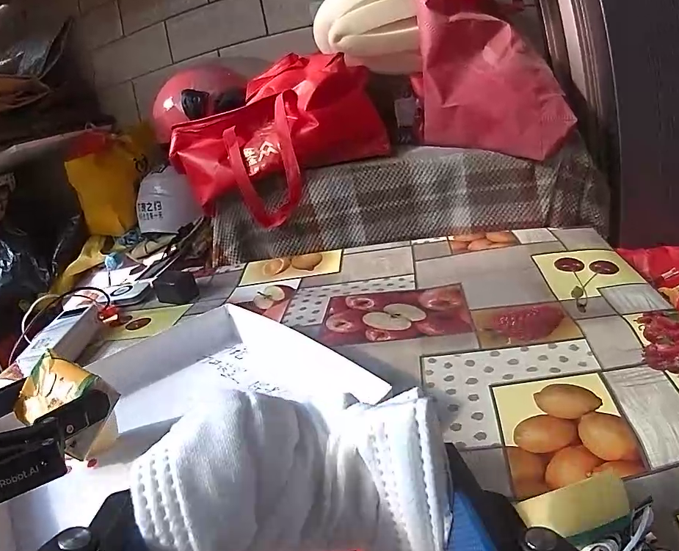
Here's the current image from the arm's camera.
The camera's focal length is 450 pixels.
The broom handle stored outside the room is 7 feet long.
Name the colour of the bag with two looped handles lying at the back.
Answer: The bag is bright red.
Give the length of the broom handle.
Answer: 7 feet
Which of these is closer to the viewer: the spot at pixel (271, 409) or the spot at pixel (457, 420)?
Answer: spot at pixel (271, 409)
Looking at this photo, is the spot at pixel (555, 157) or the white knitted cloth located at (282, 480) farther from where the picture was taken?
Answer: spot at pixel (555, 157)
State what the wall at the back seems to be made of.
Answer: The wall seems to be made of blocks or bricks.
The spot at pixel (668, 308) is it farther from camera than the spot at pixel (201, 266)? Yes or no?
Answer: no
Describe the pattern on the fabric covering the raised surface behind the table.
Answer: It has a plaid pattern of grey and pale checks.
